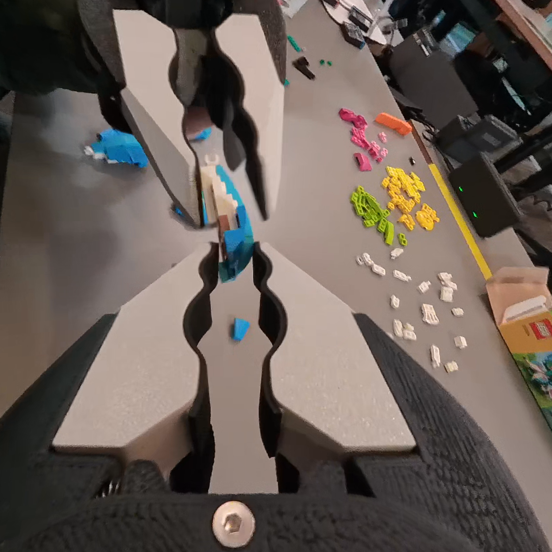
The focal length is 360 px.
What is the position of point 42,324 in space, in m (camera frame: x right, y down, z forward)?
(-0.145, 0.030, 0.204)

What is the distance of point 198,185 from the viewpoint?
14.3cm

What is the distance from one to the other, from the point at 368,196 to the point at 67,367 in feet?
1.418

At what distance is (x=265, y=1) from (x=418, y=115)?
0.642 metres

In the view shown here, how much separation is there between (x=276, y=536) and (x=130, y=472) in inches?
1.01

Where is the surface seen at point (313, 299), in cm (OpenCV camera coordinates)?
(1.0, 0.7, 10.3)

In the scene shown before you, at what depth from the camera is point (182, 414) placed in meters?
0.068

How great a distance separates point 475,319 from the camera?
0.479 meters

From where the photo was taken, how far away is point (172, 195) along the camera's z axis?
146 mm

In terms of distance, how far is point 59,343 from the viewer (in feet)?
0.674

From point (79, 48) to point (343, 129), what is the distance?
1.282 ft

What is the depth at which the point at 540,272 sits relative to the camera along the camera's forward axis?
58.3cm

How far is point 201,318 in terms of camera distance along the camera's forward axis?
4.05 inches

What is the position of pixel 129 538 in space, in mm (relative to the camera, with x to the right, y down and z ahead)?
(-20, 36, 47)

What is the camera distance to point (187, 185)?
0.464 feet

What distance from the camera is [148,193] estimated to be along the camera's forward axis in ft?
0.958
